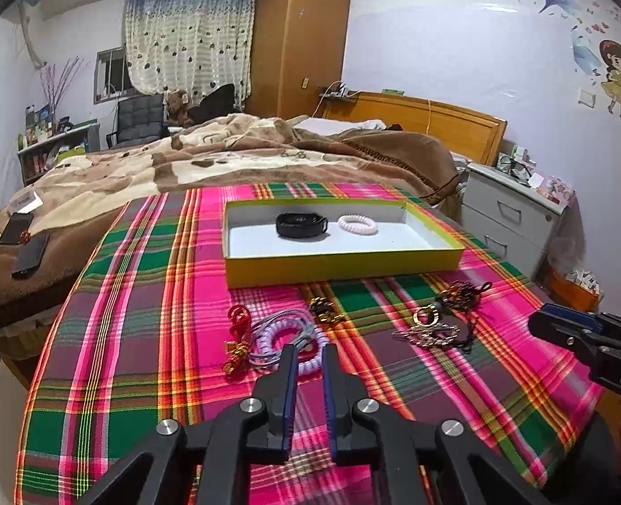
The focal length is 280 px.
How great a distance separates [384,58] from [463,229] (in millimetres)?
1807

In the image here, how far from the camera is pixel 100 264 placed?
25.6 cm

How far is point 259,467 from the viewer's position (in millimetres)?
114

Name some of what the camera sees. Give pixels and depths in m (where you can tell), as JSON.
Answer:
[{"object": "small gold-and-black trinket", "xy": [326, 309], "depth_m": 0.222}, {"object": "red knotted charm", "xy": [236, 341], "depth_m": 0.189}, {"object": "lilac spiral hair tie", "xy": [298, 341]}]

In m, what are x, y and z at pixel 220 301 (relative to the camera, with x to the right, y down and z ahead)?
(-0.080, 0.043, 0.233)

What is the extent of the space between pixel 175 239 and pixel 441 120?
4.985 ft

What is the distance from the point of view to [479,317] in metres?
0.245

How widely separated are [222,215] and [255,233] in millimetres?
83

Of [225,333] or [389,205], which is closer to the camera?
[225,333]

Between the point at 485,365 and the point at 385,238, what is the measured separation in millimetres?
218

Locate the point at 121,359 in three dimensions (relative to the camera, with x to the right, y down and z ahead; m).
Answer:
(-0.145, 0.077, 0.160)

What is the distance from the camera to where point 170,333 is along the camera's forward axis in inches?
7.56

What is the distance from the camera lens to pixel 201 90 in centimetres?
220.2

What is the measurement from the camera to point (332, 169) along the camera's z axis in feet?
3.016

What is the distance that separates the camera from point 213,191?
48.6cm

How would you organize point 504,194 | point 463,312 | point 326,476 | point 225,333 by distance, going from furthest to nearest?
point 504,194 > point 463,312 > point 225,333 > point 326,476

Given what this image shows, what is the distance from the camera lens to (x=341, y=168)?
95.4cm

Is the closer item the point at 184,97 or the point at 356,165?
the point at 356,165
